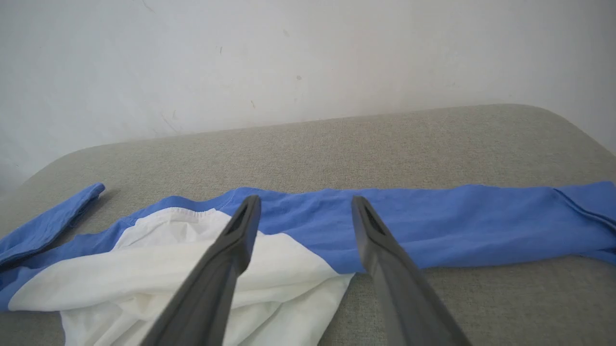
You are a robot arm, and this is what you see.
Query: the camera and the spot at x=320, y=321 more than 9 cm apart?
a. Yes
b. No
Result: a. Yes
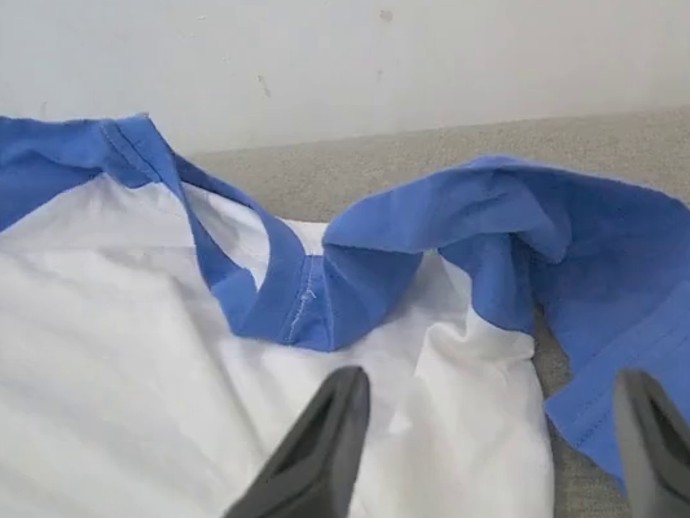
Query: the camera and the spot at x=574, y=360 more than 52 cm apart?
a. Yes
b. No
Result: b. No
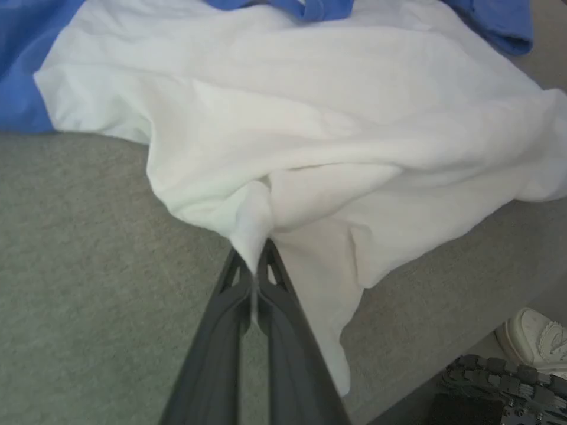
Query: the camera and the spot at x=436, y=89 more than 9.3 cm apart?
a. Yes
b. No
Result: a. Yes
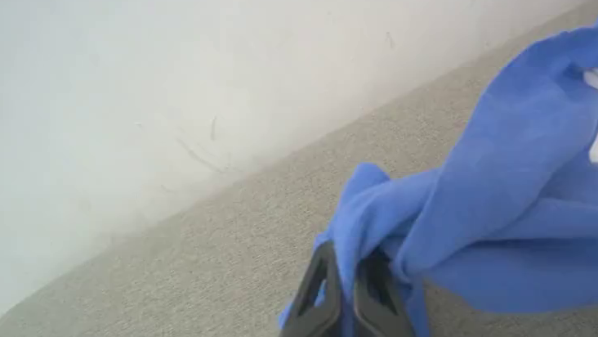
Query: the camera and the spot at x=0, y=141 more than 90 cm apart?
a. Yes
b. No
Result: b. No
